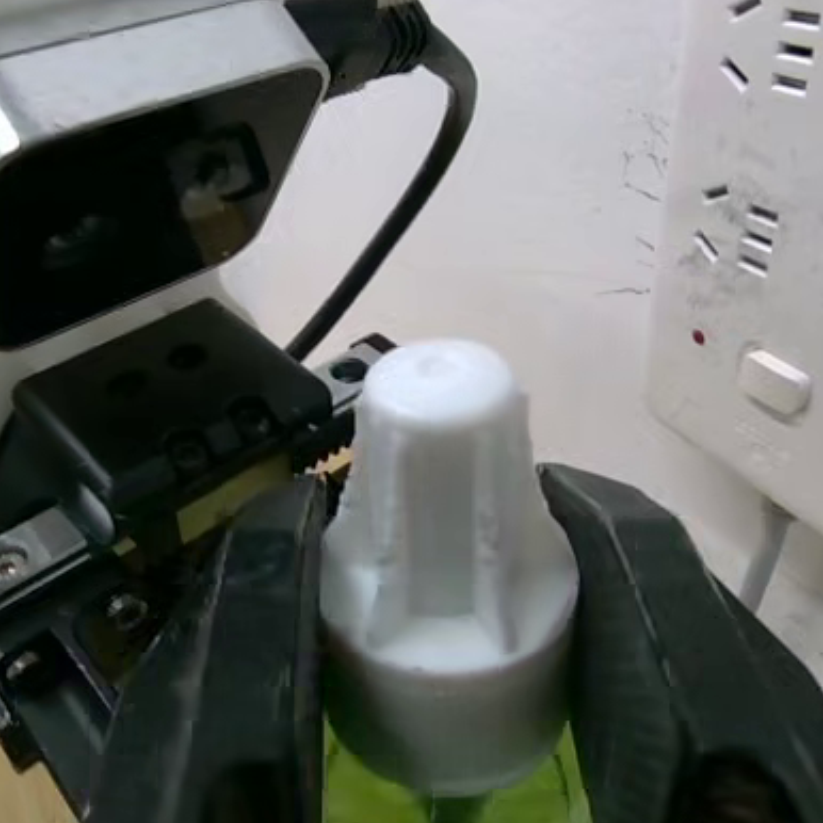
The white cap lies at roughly 7.3 centimetres from the camera.
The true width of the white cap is 2.4 centimetres.
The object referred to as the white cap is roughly 4.3 centimetres long.
